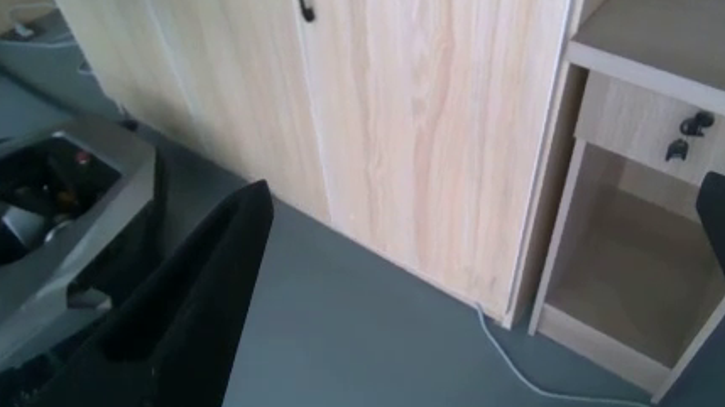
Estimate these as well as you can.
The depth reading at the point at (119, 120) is 145.7 cm.
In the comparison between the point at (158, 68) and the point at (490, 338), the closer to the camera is the point at (490, 338).
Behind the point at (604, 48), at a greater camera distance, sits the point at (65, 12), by 72.0 cm.
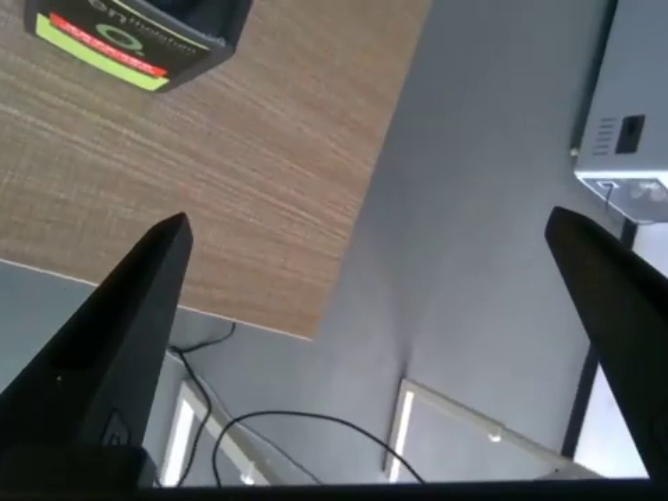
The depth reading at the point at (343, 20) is 27.7 cm.
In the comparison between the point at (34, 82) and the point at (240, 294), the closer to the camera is the point at (34, 82).
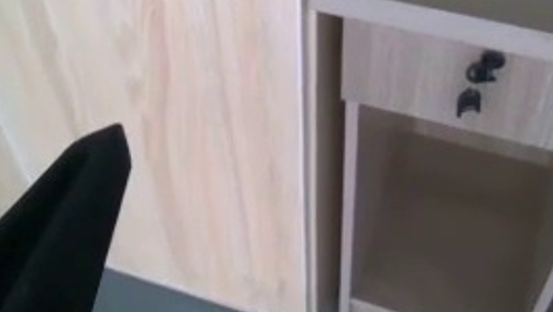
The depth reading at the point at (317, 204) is 79.2 cm.
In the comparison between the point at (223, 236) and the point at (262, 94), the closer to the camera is the point at (262, 94).
